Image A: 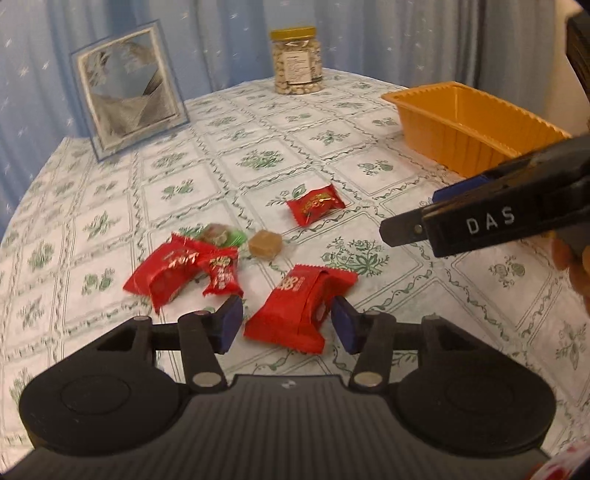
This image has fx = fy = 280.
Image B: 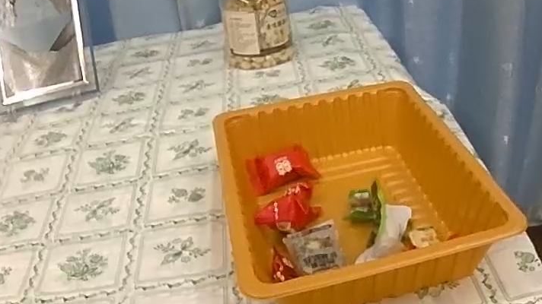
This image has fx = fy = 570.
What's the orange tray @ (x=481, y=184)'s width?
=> 8.5 in
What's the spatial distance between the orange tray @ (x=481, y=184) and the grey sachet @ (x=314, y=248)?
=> 5.8 in
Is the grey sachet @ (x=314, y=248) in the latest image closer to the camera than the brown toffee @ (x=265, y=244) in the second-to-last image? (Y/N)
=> N
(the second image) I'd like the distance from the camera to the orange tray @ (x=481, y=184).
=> 18.1 in
